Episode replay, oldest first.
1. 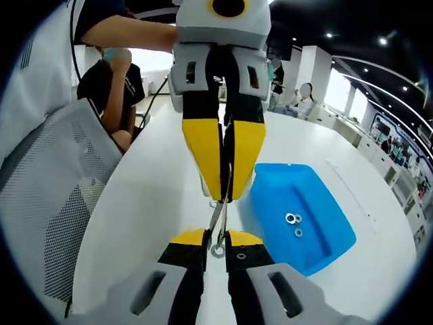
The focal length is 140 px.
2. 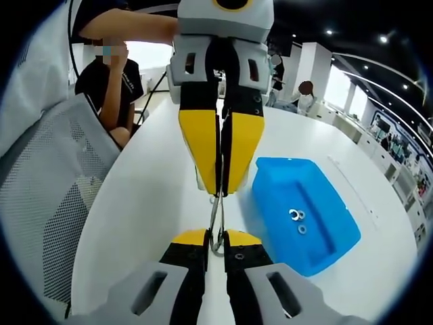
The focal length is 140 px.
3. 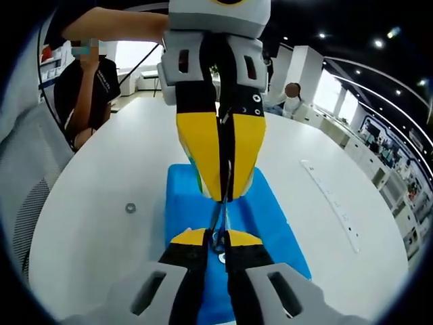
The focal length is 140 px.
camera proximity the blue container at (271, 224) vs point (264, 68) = point (264, 68)
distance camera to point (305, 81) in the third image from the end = 10.1ft
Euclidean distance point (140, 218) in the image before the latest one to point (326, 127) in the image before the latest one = 3.3ft
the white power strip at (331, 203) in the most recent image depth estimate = 0.8ft
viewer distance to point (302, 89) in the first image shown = 6.0ft
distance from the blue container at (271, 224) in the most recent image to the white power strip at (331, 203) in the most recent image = 0.7ft
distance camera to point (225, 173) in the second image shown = 0.3ft
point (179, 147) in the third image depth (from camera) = 1.0ft
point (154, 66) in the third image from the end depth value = 10.4ft
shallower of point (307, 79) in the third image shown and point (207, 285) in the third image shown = point (207, 285) in the third image shown
